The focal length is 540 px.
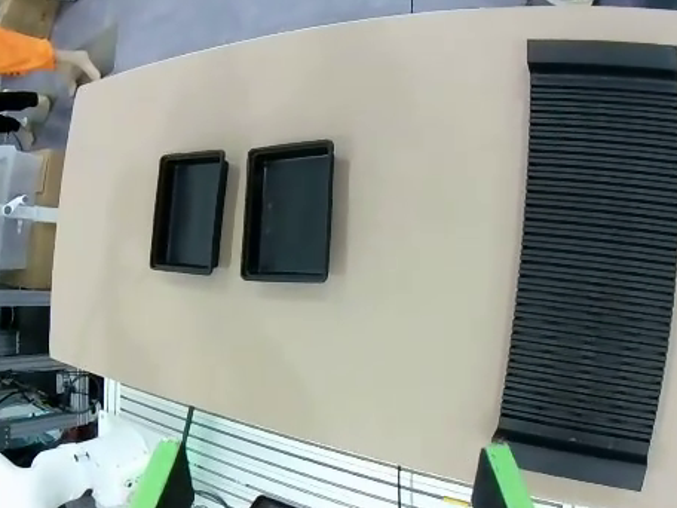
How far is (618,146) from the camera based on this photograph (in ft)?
1.73

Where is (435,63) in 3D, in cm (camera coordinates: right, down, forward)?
(12.7, -25.1, 65.9)

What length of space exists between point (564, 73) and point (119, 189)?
0.77 m

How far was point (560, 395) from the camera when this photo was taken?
1.758ft

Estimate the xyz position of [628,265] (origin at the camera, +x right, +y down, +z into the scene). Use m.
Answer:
(0.312, 0.006, 0.515)

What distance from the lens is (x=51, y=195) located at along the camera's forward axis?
2090mm

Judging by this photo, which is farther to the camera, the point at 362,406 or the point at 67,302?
the point at 67,302

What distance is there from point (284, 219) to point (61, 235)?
1.894ft

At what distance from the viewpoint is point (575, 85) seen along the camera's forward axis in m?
0.55

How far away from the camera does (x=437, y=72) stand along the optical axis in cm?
65.8

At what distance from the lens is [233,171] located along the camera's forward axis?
0.81m

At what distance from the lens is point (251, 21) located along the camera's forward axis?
6.328 ft

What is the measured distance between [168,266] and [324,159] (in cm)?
30.2

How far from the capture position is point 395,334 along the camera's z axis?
66.0 cm

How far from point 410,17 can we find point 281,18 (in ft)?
4.40

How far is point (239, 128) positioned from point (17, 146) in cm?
258.4

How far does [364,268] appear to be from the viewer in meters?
0.69

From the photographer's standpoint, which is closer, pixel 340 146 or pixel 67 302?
pixel 340 146

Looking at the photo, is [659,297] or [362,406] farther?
[362,406]

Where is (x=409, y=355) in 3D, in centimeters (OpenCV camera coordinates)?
(8.8, 12.5, 64.8)

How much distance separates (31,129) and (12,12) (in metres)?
0.72

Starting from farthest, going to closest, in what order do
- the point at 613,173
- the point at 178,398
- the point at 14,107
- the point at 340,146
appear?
1. the point at 14,107
2. the point at 178,398
3. the point at 340,146
4. the point at 613,173

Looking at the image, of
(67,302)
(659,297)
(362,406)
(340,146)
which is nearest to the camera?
(659,297)
